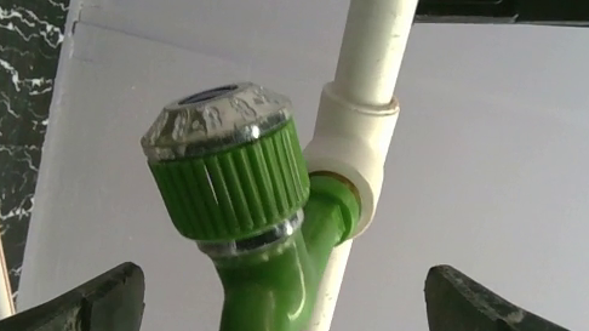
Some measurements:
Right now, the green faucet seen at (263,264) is 2 cm from the gripper tips.
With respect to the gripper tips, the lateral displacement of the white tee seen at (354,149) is 3 cm to the right.
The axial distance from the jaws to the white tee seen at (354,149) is 7 cm.
